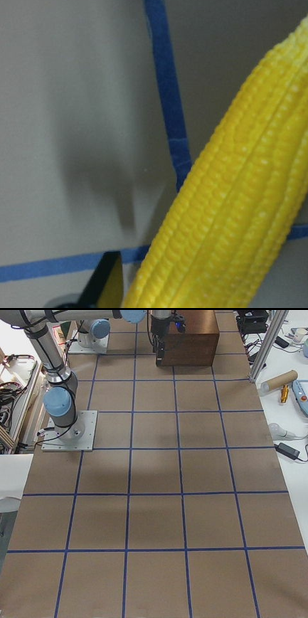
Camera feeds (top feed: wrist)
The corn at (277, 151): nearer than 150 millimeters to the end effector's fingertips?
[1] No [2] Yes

2

